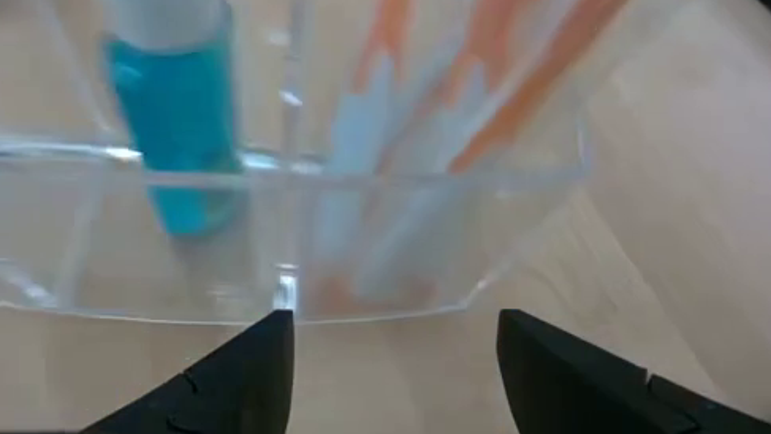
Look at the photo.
Hit the small blue bottle at pixel (x=170, y=57) sideways toward the nearest side edge of the frame. Which way is that, right or left? left
Should someone push the small blue bottle at pixel (x=170, y=57) leftward, as the camera sees it, to bring it within the gripper's reach? no
